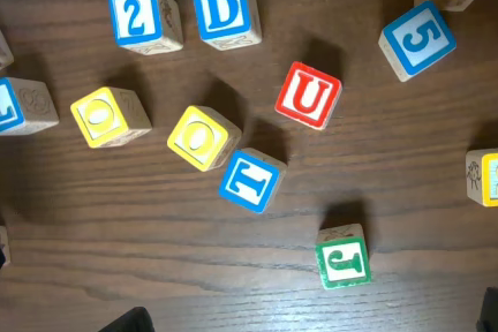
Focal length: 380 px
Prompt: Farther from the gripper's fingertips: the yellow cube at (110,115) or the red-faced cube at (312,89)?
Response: the yellow cube

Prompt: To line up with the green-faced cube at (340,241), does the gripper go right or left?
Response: right

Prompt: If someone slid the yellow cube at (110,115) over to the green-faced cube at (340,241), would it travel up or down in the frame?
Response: down

